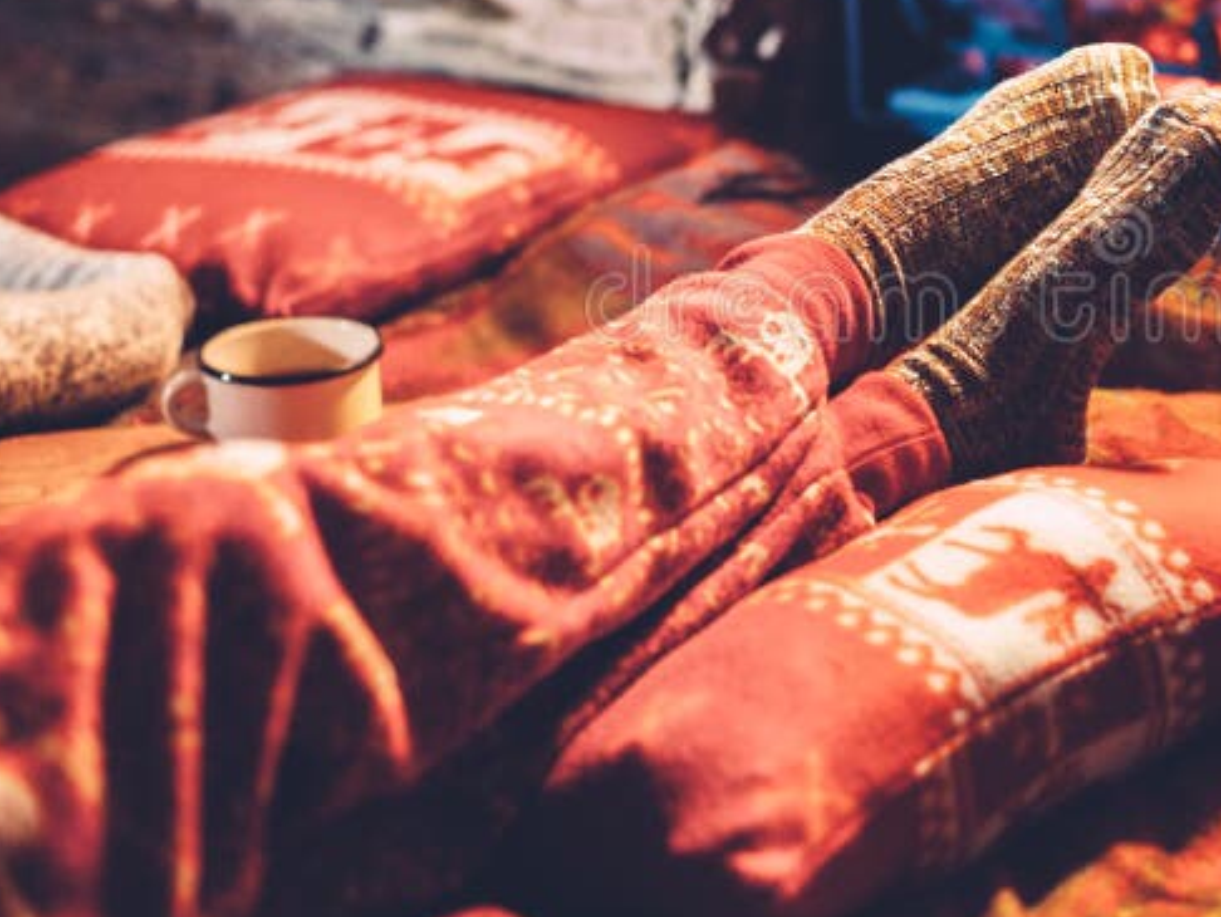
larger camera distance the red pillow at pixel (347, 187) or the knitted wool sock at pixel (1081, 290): The red pillow.
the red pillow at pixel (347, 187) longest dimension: 0.43m.
